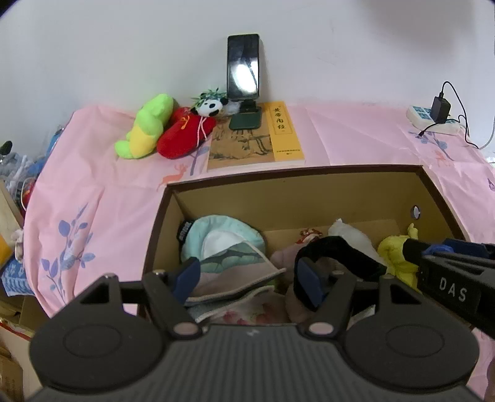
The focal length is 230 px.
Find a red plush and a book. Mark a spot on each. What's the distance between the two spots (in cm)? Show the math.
Red plush: pixel (182, 137), depth ≈ 44.4 cm
Book: pixel (274, 144), depth ≈ 43.1 cm
Difference in the image plane ≈ 18.6 cm
Depth difference = 44.4 − 43.1 = 1.3 cm
Total distance = √(difference in the image plane² + depth difference²) = √(18.6² + 1.3²) = 18.6 cm
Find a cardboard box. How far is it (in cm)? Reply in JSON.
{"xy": [375, 198], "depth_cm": 27.2}
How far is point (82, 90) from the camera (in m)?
0.455
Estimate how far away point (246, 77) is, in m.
0.440
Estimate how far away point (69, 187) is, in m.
0.390
